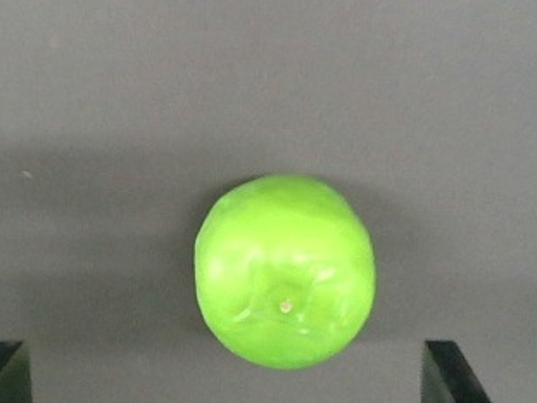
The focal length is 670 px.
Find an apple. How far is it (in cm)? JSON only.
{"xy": [287, 268], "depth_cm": 25.6}
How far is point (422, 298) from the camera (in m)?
0.32
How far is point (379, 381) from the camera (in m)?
0.33
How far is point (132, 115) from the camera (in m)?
0.31
